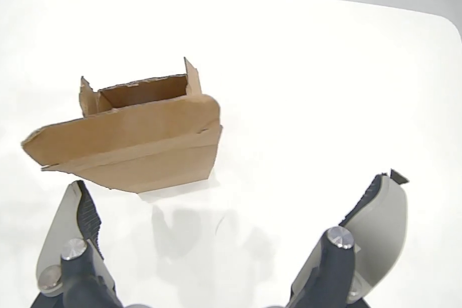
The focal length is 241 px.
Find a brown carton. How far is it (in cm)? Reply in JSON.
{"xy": [139, 142], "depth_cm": 10.4}
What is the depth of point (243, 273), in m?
0.25
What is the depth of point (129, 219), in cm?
25.5
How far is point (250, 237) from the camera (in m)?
0.26
